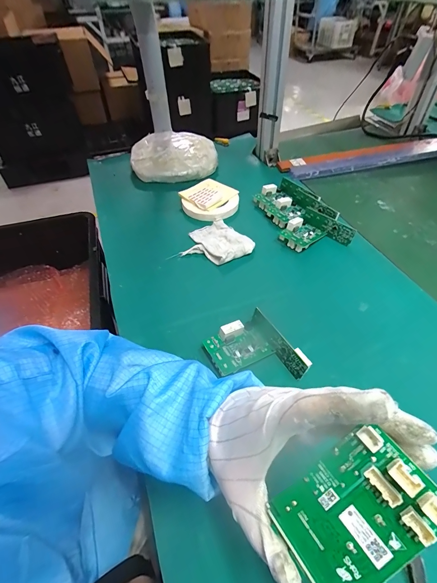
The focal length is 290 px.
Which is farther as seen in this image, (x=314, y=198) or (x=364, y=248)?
(x=314, y=198)

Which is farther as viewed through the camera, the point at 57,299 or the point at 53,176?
the point at 53,176

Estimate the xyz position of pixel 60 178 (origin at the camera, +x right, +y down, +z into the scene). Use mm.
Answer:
(-1129, -804, 2086)

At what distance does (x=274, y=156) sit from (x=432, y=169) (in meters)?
0.362

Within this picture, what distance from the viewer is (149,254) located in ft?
1.685

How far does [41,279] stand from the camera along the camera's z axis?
846mm

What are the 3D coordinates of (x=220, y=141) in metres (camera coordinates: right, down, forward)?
(0.004, -0.412, 0.806)

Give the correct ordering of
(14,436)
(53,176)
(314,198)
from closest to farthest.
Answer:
(14,436) → (314,198) → (53,176)

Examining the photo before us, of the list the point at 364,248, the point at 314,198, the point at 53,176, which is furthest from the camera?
the point at 53,176

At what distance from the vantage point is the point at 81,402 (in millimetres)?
289

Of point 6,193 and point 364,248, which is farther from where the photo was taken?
point 6,193

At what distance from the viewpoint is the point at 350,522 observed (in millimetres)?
157

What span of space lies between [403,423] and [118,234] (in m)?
0.512

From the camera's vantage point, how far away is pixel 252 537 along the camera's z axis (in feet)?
0.560

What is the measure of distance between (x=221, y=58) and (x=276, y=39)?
195.3cm

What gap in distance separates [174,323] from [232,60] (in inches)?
97.14

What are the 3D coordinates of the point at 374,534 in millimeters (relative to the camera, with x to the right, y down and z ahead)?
(81, 126, 152)

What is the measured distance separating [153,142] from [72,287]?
45.9cm

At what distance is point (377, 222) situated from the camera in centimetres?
57.3

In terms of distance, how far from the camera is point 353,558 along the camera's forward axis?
15.2cm

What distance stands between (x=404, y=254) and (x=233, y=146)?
506mm

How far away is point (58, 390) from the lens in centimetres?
29.0

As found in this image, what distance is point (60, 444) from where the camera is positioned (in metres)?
0.265
